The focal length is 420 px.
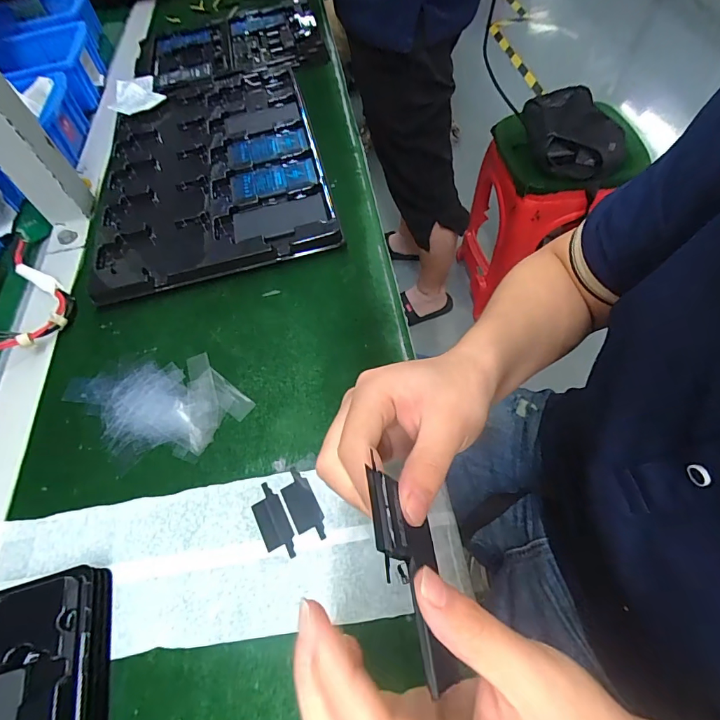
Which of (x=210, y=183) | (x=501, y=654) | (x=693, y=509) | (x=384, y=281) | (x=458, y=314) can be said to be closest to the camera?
(x=501, y=654)

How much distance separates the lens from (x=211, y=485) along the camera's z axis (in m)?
0.288

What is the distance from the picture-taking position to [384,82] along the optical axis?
0.702m

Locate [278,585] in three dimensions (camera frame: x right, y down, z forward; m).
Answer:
(-0.048, 0.134, 0.252)

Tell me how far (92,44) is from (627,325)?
0.779 m

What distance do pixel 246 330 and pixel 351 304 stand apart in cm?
9.0

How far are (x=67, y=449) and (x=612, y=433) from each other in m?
0.383

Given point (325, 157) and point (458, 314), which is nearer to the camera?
point (325, 157)

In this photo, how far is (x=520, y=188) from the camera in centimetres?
85.6

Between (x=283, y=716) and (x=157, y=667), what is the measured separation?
76mm

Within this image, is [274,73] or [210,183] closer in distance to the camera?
[210,183]

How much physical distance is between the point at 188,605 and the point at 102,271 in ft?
0.950

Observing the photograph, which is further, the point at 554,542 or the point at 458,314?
the point at 458,314

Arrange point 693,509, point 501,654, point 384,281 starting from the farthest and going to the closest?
point 384,281 > point 693,509 > point 501,654

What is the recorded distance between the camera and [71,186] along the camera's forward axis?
426 mm

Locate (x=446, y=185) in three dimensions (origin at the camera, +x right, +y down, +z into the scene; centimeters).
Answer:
(18.0, -36.1, 88.1)

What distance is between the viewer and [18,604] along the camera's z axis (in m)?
0.231

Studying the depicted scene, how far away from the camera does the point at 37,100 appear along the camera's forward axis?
0.500 m

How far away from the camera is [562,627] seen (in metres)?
0.394

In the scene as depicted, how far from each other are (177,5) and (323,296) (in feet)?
2.328

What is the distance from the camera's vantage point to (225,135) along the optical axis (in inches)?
18.30

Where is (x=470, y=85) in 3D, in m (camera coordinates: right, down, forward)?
(0.340, -0.846, 1.310)

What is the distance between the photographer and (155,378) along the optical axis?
1.107ft
